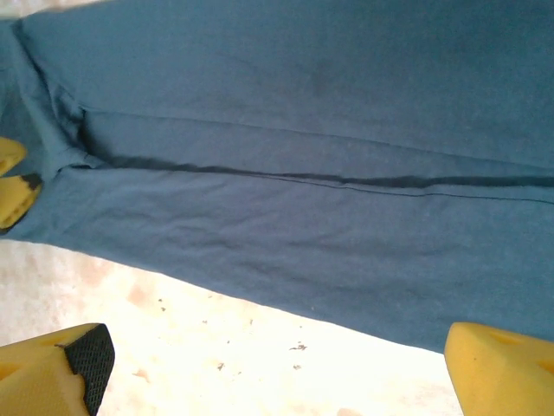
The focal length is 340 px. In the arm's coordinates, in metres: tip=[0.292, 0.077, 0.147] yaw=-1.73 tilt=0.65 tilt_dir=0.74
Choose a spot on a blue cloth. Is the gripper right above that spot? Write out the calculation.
Blue cloth: pixel (339, 162)
Spot straight below the gripper: (389, 256)
Gap right in the picture ≈ -0.032 m
Gap up in the picture ≈ 0.059 m
Picture right, in the arm's axes = (cos(yaw), sin(yaw)) = (cos(-1.73), sin(-1.73)) = (-0.159, -0.987)
Picture up, in the arm's axes = (-sin(yaw), cos(yaw)) = (0.987, -0.159)
Move = gap right * picture right + gap up * picture up = -0.032 * (-0.159, -0.987) + 0.059 * (0.987, -0.159) = (0.063, 0.022) m
New position = tip + move = (0.292, 0.077) + (0.063, 0.022) = (0.355, 0.099) m
Length of the move = sqrt(0.063^2 + 0.022^2) = 0.067 m
Lined up (within 0.02 m)? 0.067 >= 0.02, so no
